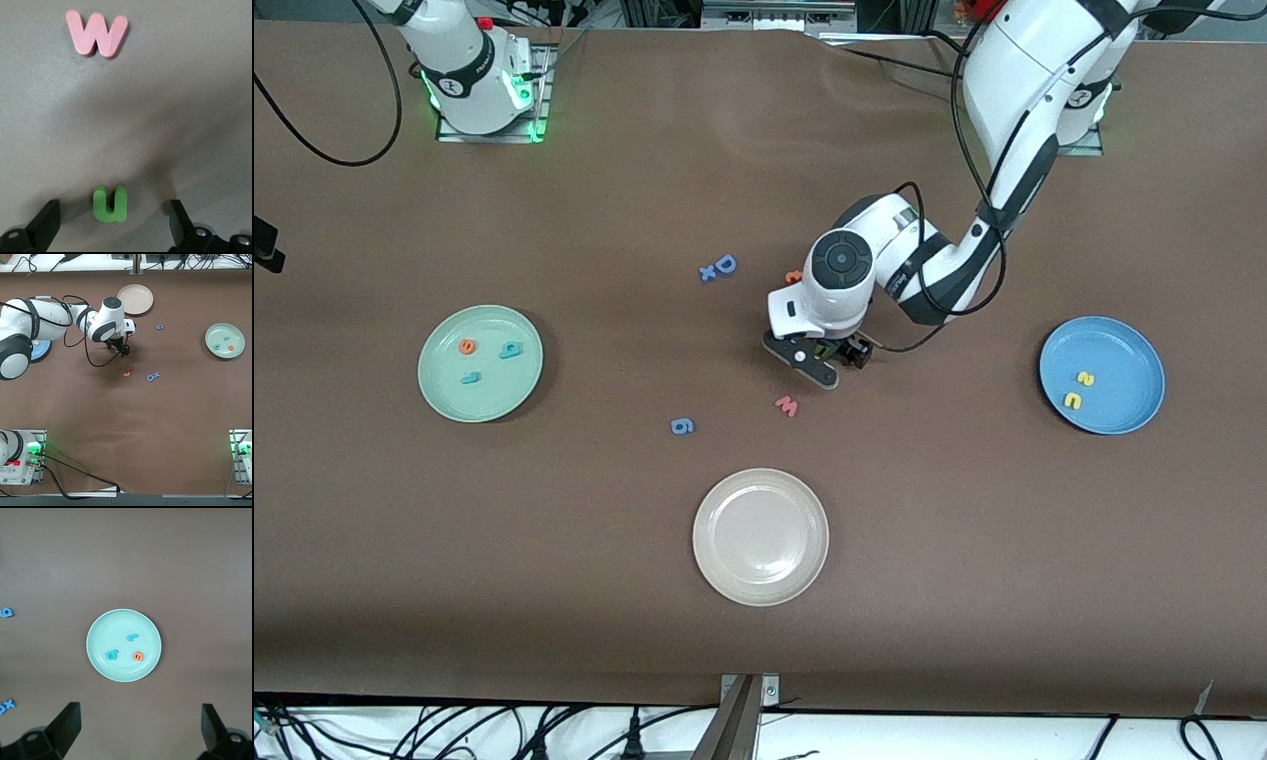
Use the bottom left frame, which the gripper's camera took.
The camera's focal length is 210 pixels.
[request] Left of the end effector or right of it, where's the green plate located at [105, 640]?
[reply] left
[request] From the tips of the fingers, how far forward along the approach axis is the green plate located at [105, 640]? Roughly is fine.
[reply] approximately 40 centimetres
